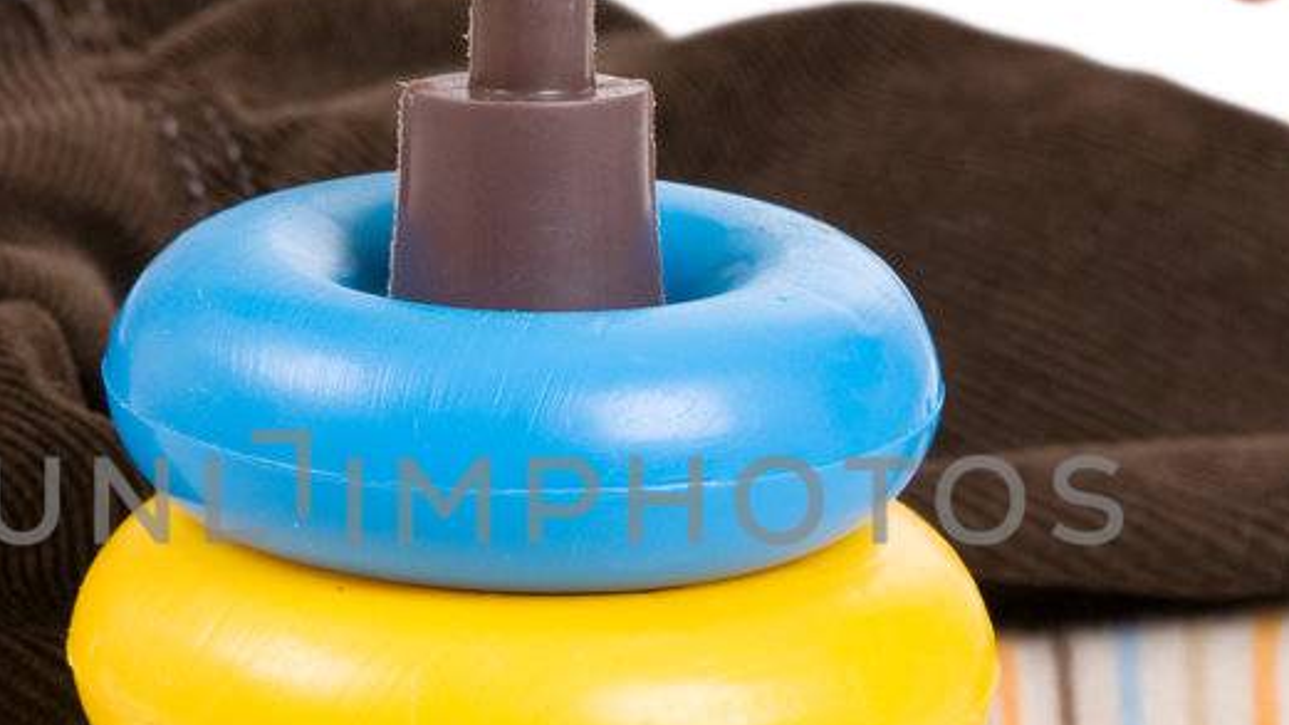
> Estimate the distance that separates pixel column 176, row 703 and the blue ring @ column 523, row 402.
5.5cm
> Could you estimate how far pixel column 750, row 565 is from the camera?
70.7cm
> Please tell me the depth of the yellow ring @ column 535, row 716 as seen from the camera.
68.8cm
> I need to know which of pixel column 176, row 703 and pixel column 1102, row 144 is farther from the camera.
pixel column 1102, row 144
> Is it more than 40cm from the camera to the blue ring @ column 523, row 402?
yes
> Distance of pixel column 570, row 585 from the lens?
70.1cm
